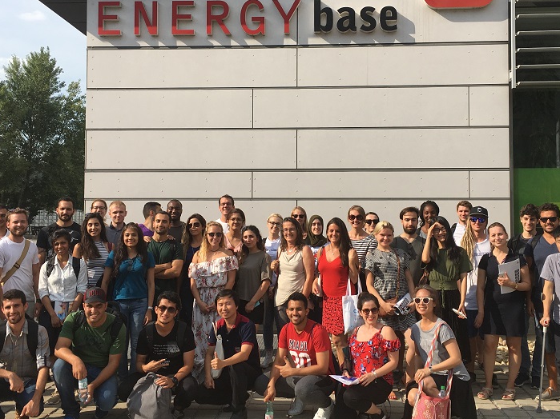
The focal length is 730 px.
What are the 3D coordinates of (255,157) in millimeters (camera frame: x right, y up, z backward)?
(-342, 724, -10084)

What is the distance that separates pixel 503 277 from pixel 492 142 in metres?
3.27

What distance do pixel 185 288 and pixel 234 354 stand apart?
1.37 metres

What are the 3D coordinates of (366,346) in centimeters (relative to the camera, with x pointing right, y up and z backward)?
(73, -116, -624)

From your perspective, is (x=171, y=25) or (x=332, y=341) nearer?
(x=332, y=341)

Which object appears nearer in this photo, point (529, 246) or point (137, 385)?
point (137, 385)

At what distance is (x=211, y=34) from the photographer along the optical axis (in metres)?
10.2

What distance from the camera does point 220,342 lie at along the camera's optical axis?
6474mm

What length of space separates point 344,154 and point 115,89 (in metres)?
3.32

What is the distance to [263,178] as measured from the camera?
10076mm

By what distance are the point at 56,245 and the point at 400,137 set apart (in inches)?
198

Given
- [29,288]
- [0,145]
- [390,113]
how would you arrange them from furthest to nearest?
[0,145] → [390,113] → [29,288]

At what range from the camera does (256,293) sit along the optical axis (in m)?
7.51

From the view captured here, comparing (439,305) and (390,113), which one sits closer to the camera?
(439,305)

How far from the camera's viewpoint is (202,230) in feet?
26.2

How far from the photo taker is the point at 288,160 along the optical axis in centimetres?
1005

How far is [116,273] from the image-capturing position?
7.09 metres

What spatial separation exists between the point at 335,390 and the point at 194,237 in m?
2.46

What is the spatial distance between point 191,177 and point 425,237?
12.1 ft

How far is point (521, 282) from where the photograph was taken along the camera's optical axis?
23.4 feet

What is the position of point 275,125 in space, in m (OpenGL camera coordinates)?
(-0.07, 1.16, -10.09)

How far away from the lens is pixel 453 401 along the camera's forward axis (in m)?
6.02

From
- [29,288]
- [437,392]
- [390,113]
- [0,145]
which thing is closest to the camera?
[437,392]
